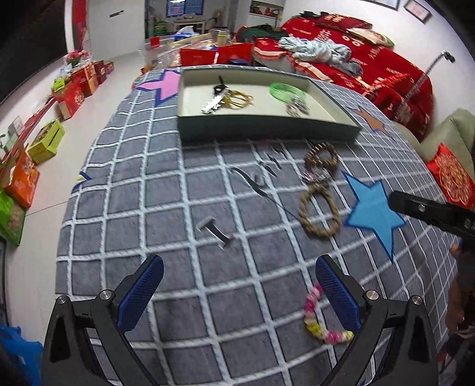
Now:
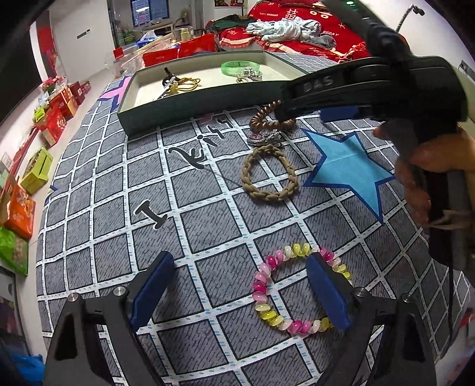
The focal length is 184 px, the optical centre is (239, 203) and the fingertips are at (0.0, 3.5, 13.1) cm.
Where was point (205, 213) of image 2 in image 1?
[269, 240]
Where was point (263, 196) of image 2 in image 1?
[316, 231]
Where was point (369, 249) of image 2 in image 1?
[381, 281]
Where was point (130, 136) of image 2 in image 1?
[184, 142]
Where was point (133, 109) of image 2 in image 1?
[197, 117]
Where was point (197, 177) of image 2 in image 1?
[260, 204]
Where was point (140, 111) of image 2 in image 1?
[204, 122]
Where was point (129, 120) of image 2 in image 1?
[191, 127]
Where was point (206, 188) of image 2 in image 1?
[269, 216]
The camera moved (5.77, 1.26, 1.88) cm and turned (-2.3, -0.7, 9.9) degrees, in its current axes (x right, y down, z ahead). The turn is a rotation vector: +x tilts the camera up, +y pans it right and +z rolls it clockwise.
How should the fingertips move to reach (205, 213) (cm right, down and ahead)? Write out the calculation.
In image 1: (269, 240)
Lens distortion: small
Without the rotation = (269, 240) rotated by (2.3, 0.7, -9.9) degrees = (276, 227)
Shift in x = 276 - 205 = 71 px
Pixels from centre = 276 - 239 = 37 px
Depth = (focal length · move right - pixels from centre · move ahead) / shift = (184 · 5.77 - 37 · 1.88) / 71 = (1061.68 - 69.56) / 71 = 992.12 / 71 = 14.0 cm
Right of the camera = (x - centre x) · depth / focal length = (205 - 239) · 14.0 / 184 = -2.6 cm
Down from the camera = (y - centre y) · depth / focal length = (213 - 203) · 14.0 / 184 = 0.8 cm
Offset = (right, down, depth) - fingertips = (-2.6, 0.8, 14.0) - (0.0, 3.5, 13.1) = (-2.6, -2.7, 0.9) cm
Would closing now pinch that exact spot? no
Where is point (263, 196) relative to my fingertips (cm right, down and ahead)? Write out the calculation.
In image 1: (316, 231)
Lens distortion: too large to triangulate
Depth ≈ 13.9 cm
Right of the camera = (x - centre x) · depth / focal length = (263 - 239) · 13.9 / 184 = 1.8 cm
Down from the camera = (y - centre y) · depth / focal length = (196 - 203) · 13.9 / 184 = -0.5 cm
Offset = (right, down, depth) - fingertips = (1.8, -0.5, 13.9) - (0.0, 3.5, 13.1) = (1.8, -4.0, 0.8) cm
Would closing now pinch that exact spot? no
